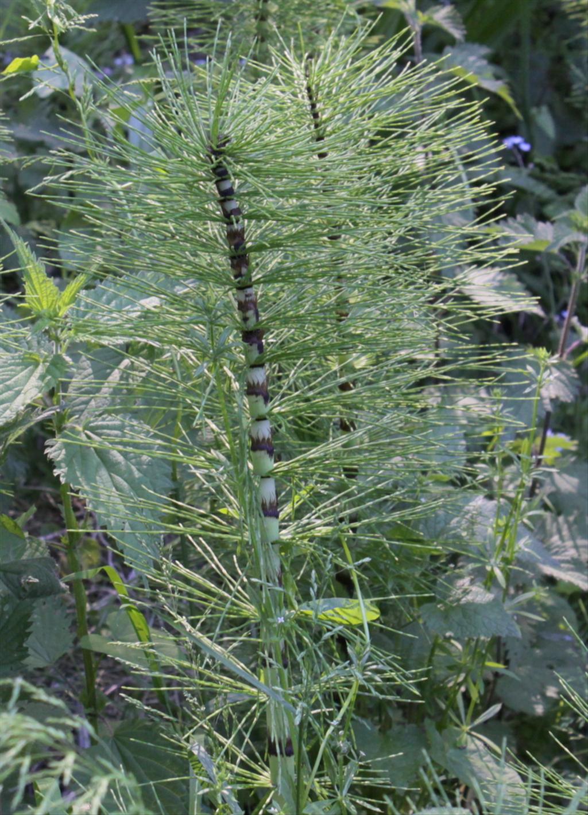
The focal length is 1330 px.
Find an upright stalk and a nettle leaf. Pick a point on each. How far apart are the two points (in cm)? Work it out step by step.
Upright stalk: at (267, 491), depth ≈ 105.0 cm
Nettle leaf: at (118, 478), depth ≈ 113.5 cm
Difference in the image plane ≈ 13.0 cm
Depth difference = 113.5 − 105.0 = 8.5 cm
Total distance = √(difference in the image plane² + depth difference²) = √(13.0² + 8.5²) = 15.5 cm
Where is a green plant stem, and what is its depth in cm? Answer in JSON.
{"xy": [79, 601], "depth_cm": 121.0}
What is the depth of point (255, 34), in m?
1.616
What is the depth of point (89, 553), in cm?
144.0
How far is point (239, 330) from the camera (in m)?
1.033
